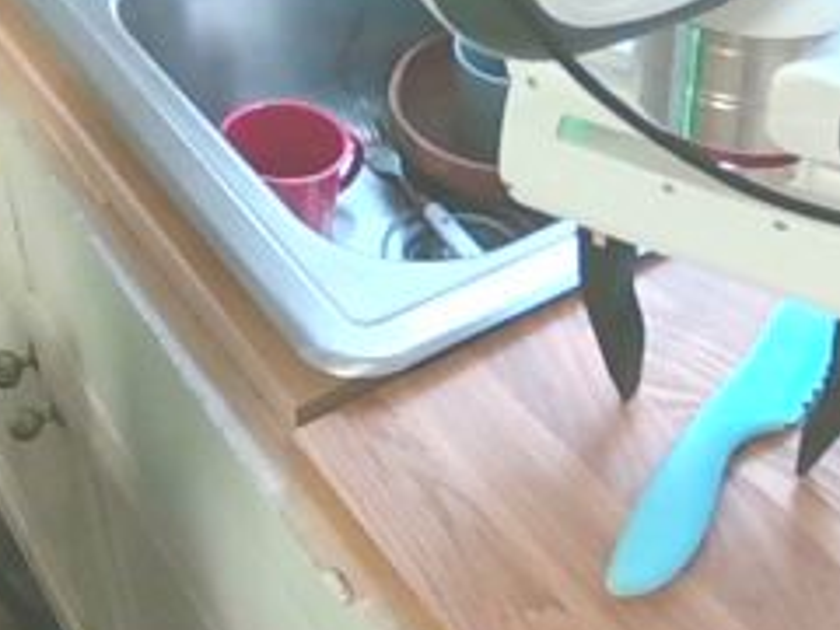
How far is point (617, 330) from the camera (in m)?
0.589
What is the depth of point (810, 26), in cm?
43.6
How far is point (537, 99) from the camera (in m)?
0.541
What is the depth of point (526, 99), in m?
0.544
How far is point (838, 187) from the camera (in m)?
0.465
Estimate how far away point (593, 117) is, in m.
0.532
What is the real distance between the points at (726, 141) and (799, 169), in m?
0.036
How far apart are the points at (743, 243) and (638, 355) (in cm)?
11.1
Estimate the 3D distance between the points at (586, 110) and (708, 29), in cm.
9.1
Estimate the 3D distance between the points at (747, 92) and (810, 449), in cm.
18.3
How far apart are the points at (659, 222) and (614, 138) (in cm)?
3.7
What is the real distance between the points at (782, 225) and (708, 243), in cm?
3.3
